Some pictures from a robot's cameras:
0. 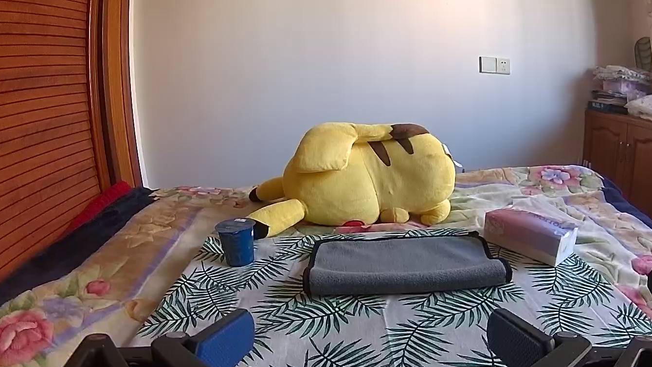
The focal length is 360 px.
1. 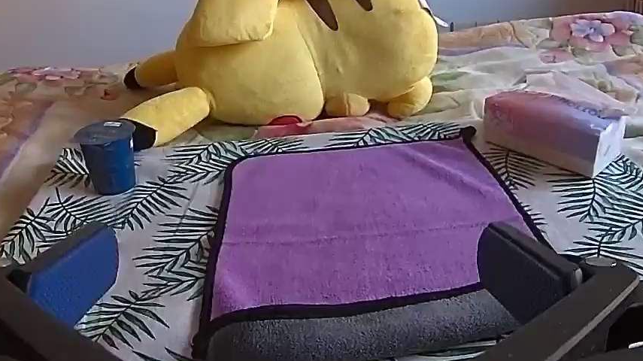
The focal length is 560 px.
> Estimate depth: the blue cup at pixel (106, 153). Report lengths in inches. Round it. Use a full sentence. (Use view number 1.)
The range from the camera to the blue cup at pixel (106, 153) is 22 inches.
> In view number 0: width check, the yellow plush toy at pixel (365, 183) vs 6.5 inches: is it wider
yes
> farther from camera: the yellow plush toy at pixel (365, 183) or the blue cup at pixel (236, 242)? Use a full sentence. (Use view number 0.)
Of the pair the yellow plush toy at pixel (365, 183) and the blue cup at pixel (236, 242), the one farther out is the yellow plush toy.
